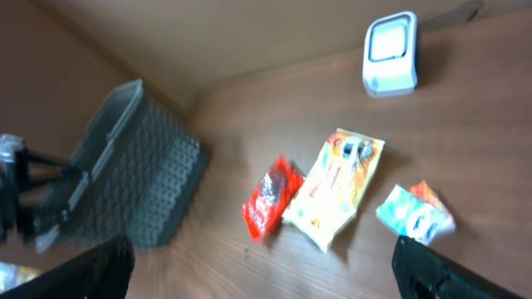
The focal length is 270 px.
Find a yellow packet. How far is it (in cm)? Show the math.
Pixel: (320, 211)
Opposite edges: (307, 234), (365, 136)
Size in pixels = √((365 - 307)² + (234 - 136)²) = 114 px
Actual size ≈ 19.4 cm
Depth = focal length × actual size / size in pixels = 270 × 19.4 / 114 = 45.9 cm
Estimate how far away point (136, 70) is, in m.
1.025
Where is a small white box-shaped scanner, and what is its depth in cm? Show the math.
Pixel: (391, 44)
Opposite edges: (389, 16), (389, 95)
Size in pixels = 95 - 16 = 79 px
Actual size ≈ 15.0 cm
Depth = focal length × actual size / size in pixels = 270 × 15.0 / 79 = 51.3 cm
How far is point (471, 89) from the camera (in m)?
0.441
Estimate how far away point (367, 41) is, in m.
0.531
